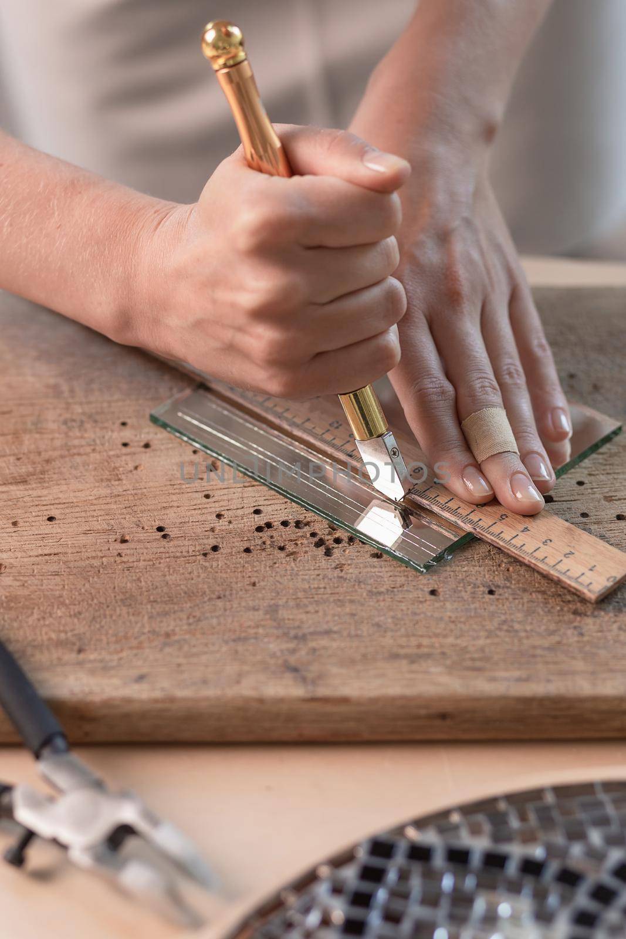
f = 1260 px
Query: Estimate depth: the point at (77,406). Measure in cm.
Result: Approx. 58.2 cm
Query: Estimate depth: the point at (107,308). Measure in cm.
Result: Approx. 54.0 cm
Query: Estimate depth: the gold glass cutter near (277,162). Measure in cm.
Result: Approx. 44.6 cm
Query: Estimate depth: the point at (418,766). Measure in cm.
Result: Approx. 44.5 cm
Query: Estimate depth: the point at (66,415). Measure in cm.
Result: Approx. 57.7 cm
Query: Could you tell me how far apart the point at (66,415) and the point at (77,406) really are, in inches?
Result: Approx. 0.3 in
